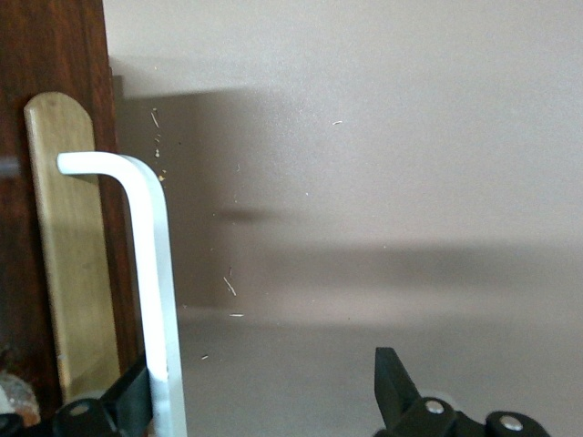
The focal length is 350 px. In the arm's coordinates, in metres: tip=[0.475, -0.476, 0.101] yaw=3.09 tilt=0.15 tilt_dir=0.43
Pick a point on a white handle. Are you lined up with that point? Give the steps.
White handle: pixel (140, 182)
Where the gripper would land: (299, 281)
Gap right in the image ≈ -0.035 m
Gap up in the image ≈ 0.083 m
Image right, in the arm's axes = (cos(yaw), sin(yaw)) = (cos(3.09), sin(3.09)) = (-0.999, 0.052)
Image up, in the arm's axes = (-sin(yaw), cos(yaw)) = (-0.052, -0.999)
Move = gap right * image right + gap up * image up = -0.035 * (-0.999, 0.052) + 0.083 * (-0.052, -0.999) = (0.031, -0.085) m
Target = tip + move = (0.475, -0.476) + (0.031, -0.085) = (0.506, -0.561) m
Distance to move = sqrt(0.031^2 + (-0.085)^2) = 0.090 m
Lined up (within 0.02 m)? 0.090 >= 0.02, so no
